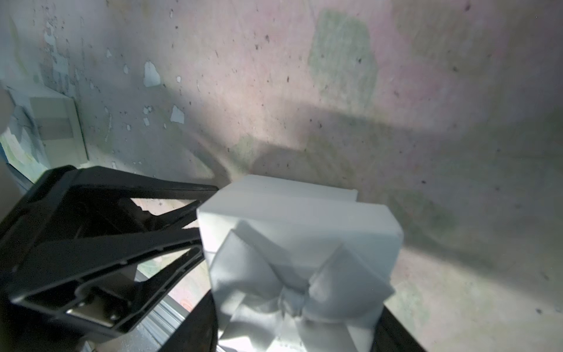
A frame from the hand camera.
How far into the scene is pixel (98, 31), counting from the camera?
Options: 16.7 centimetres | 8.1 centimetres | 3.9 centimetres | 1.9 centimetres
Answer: 16.7 centimetres
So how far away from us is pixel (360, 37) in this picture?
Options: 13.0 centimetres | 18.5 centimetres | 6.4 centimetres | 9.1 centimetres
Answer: 9.1 centimetres
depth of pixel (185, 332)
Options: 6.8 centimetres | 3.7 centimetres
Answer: 6.8 centimetres
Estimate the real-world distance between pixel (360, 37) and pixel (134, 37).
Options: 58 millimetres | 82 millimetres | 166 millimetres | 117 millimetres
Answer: 166 millimetres
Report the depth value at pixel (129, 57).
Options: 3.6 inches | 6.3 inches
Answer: 6.3 inches
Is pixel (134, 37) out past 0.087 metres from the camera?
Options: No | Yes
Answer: Yes
